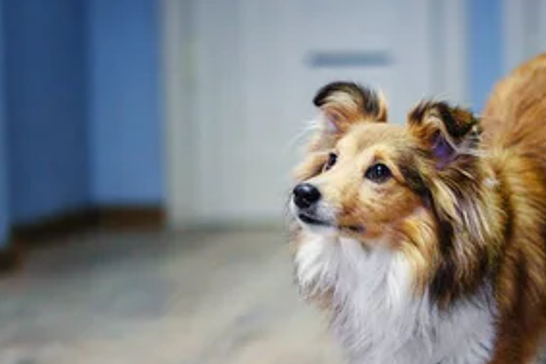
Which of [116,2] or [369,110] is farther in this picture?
[116,2]

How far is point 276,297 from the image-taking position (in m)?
3.60

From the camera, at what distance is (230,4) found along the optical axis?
5.75 metres

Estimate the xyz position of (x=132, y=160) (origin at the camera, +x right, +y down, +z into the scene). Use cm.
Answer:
(-62, -9, 591)

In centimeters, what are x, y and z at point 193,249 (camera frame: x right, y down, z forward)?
(-29, 25, 489)

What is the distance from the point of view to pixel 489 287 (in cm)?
189

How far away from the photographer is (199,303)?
3501mm

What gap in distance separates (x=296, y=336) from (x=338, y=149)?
116cm

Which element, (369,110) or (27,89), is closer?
(369,110)

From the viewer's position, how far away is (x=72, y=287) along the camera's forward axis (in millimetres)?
3846

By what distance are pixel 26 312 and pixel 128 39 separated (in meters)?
2.69

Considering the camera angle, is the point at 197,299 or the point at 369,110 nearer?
the point at 369,110

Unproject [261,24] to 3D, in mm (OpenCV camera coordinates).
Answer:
(-48, -673, 5731)

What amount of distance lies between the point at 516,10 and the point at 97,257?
208 centimetres

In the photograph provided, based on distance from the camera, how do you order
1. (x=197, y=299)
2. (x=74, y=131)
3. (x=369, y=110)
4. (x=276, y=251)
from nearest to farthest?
(x=369, y=110), (x=197, y=299), (x=276, y=251), (x=74, y=131)

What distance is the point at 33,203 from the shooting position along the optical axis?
16.9ft

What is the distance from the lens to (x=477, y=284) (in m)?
1.87

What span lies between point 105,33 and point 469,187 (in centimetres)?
421

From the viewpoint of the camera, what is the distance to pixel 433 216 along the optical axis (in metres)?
1.82

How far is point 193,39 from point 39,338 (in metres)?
2.98

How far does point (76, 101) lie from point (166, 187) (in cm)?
54

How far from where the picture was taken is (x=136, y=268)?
430cm

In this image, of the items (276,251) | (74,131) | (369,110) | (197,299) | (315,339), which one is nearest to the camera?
(369,110)
